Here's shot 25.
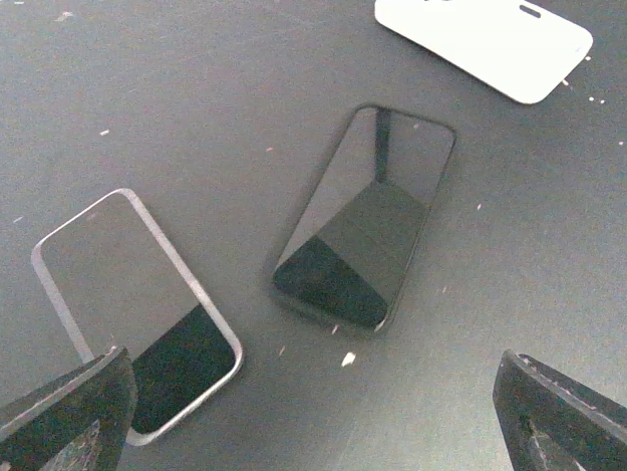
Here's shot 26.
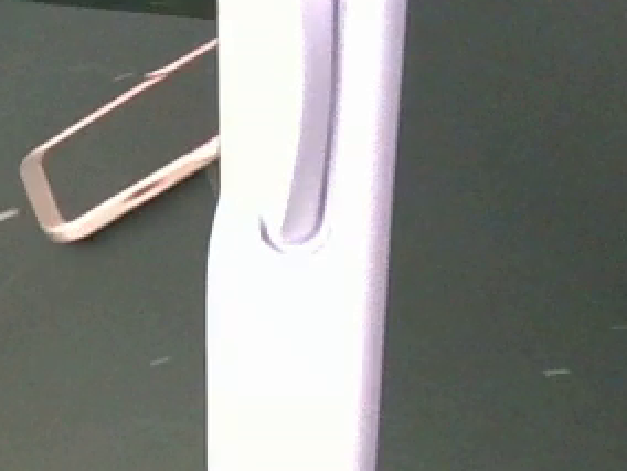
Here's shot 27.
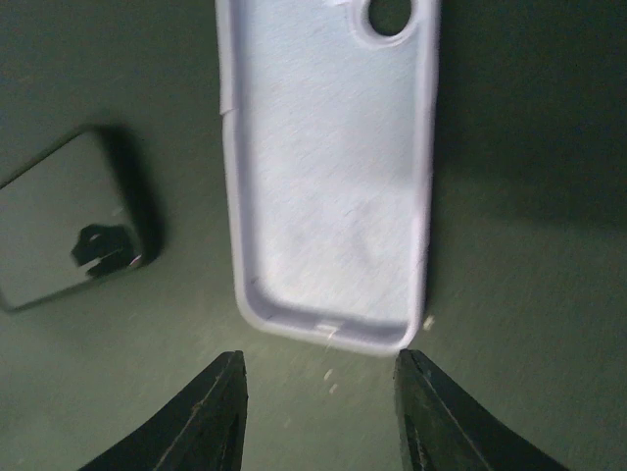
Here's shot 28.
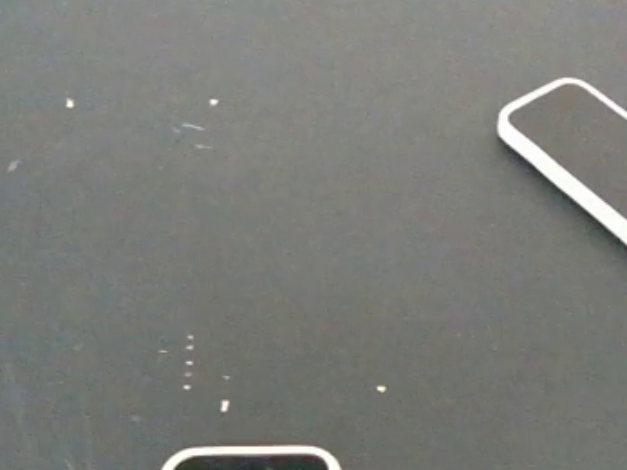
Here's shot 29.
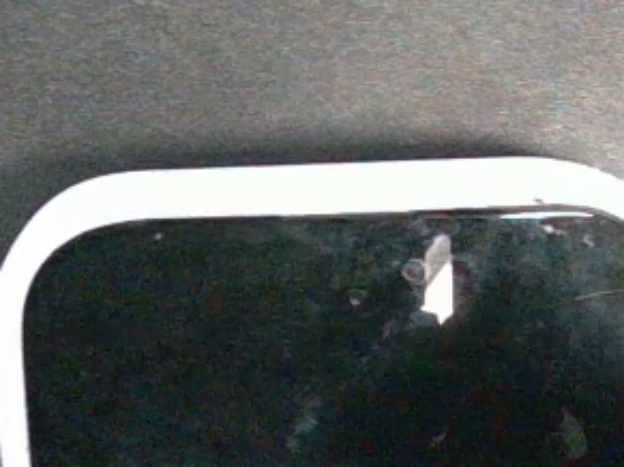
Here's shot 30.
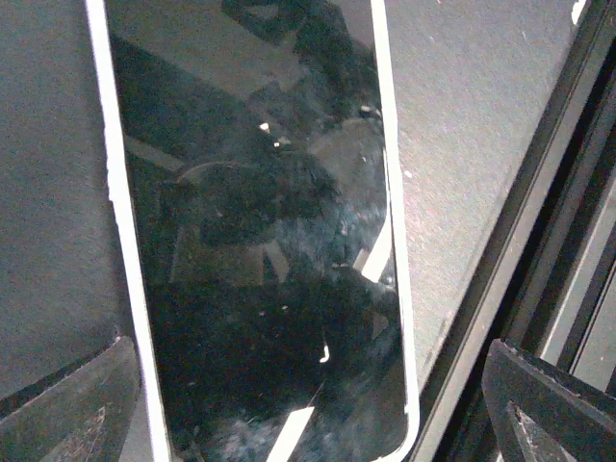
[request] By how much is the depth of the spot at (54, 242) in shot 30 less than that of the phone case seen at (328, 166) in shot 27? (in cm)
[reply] 4.6 centimetres
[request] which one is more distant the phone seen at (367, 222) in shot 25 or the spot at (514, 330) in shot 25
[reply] The phone seen at (367, 222) in shot 25
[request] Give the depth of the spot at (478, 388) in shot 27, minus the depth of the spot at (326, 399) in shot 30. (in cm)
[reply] 2.3 centimetres
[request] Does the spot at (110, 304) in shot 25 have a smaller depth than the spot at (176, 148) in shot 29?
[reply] No
